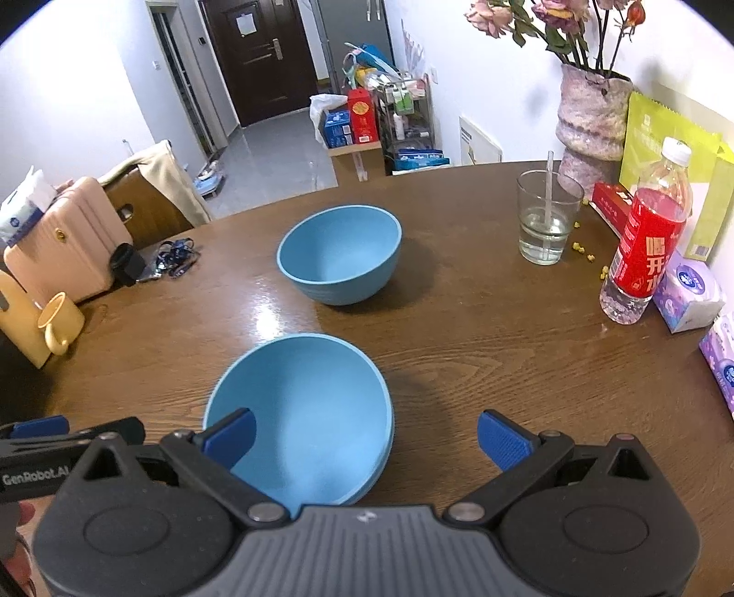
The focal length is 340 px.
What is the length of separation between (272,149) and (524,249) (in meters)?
3.38

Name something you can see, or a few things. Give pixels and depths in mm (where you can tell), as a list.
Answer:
- drinking glass (546, 219)
- dark door (257, 59): 3297 mm
- single blue bowl (340, 253): 462 mm
- vase (590, 120): 369 mm
- stacked blue bowls (303, 413): 309 mm

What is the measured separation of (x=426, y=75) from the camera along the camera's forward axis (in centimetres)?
152.2

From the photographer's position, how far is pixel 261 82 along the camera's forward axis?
356.7 centimetres

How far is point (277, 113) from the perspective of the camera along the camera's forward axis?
3958mm

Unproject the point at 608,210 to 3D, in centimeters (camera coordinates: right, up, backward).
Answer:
(36.8, 18.3, -40.4)

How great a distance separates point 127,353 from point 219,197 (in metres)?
2.54

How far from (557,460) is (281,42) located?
16.504 feet

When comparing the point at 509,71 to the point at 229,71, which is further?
the point at 229,71

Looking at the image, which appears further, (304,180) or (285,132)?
(285,132)

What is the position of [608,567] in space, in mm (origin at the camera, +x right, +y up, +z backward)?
(38, -38, -34)

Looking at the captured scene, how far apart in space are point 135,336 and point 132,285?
0.17 m

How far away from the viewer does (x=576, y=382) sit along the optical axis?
304mm

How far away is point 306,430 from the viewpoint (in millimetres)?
304

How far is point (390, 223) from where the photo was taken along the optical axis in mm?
408

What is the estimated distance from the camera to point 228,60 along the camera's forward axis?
3209mm

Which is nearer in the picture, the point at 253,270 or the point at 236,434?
the point at 236,434

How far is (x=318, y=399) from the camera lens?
0.31 meters
